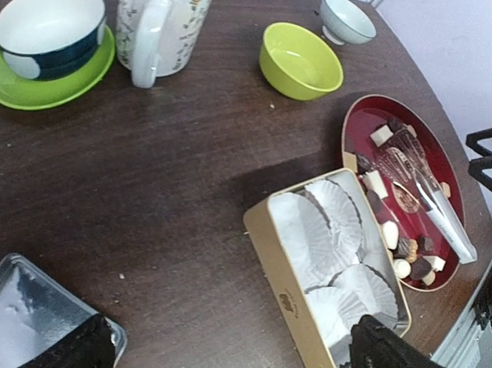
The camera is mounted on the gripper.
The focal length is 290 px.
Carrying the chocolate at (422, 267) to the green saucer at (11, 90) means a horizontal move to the left in the frame.
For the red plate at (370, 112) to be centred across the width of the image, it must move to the left.
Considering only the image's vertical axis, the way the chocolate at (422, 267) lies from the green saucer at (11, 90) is down.
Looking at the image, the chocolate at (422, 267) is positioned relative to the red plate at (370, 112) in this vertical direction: down.
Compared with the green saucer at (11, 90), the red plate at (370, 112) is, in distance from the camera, farther.
